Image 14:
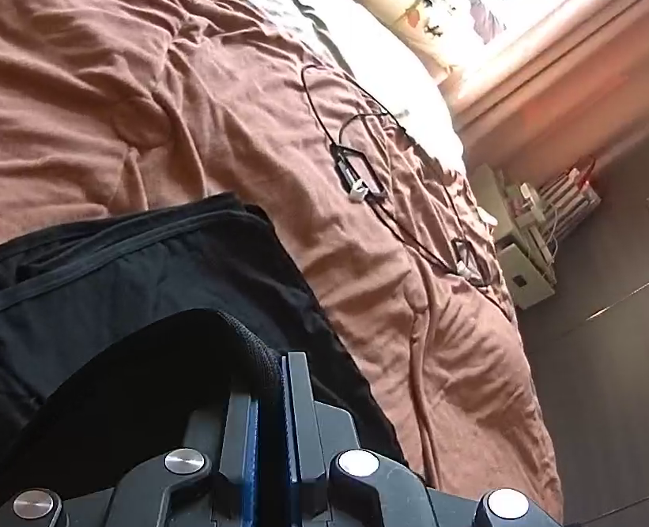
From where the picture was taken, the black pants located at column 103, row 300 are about 27.9 cm away.
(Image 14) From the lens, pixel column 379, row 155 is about 74.3 cm away.
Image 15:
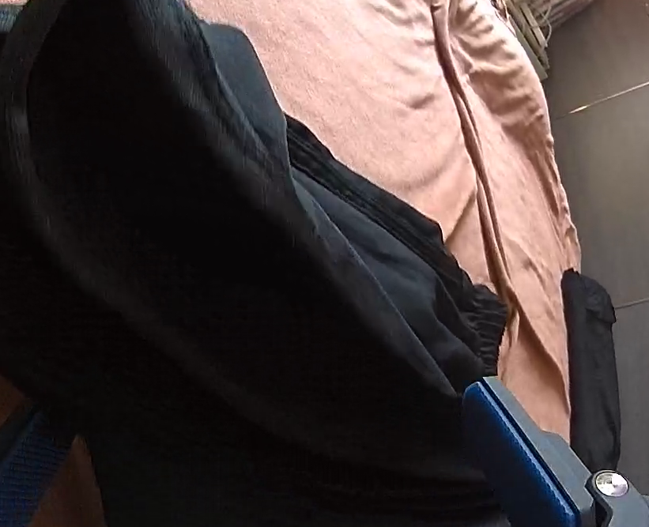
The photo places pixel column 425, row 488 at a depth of 13.6 cm.
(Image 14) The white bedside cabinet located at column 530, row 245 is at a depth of 159.7 cm.
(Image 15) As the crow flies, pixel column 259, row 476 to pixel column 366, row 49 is 27.7 cm.
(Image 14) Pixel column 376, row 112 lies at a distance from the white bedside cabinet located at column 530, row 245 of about 102.0 cm.
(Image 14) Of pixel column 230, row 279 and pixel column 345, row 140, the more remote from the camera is pixel column 345, row 140.
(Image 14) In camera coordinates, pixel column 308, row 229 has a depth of 49.4 cm.
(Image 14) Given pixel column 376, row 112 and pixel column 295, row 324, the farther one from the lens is pixel column 376, row 112.
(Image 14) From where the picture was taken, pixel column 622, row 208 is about 166.6 cm away.
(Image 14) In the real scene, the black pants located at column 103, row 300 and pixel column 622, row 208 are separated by 193.2 cm, point to point.
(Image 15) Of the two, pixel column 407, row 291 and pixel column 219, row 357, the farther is pixel column 407, row 291.
